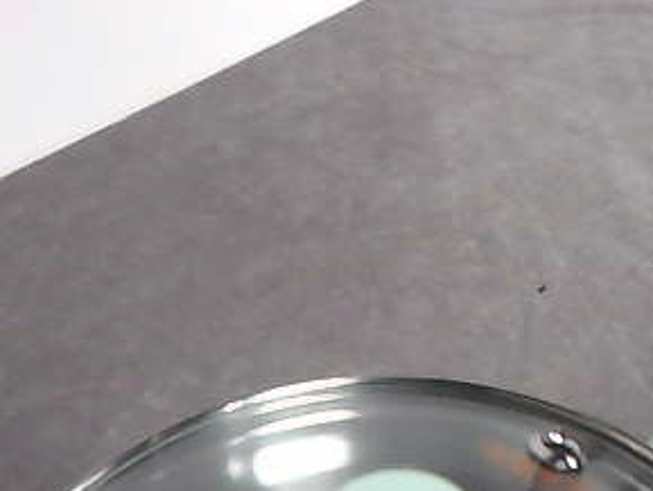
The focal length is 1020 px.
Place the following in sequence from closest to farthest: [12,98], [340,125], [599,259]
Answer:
1. [599,259]
2. [12,98]
3. [340,125]

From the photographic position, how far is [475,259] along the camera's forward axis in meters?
0.523

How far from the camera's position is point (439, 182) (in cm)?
58.3

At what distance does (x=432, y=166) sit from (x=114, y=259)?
0.189 m

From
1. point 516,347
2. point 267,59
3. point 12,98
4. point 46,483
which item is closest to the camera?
point 46,483

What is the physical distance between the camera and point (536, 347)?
465 mm

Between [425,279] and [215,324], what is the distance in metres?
0.106

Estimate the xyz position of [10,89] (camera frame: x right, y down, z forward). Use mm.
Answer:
(-170, -83, 583)

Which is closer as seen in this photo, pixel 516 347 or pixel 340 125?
pixel 516 347

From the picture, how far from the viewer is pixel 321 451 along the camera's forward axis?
0.239 m

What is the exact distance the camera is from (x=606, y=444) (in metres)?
0.226

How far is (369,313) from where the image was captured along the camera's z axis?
1.604 feet

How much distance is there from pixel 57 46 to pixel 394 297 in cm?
24.6

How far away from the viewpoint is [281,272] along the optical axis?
51.6 centimetres

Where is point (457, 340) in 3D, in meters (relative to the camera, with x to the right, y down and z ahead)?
(0.061, 0.044, 0.471)

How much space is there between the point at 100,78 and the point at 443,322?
0.894ft

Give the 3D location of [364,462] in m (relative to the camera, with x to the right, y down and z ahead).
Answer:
(0.009, 0.051, 0.240)

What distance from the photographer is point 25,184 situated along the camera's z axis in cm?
58.8

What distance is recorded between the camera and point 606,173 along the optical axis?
0.586 meters

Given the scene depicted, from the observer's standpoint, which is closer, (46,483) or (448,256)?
(46,483)

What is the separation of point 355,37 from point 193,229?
0.831 feet

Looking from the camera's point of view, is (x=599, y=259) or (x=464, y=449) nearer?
(x=464, y=449)

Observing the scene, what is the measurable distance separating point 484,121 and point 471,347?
21.4 cm
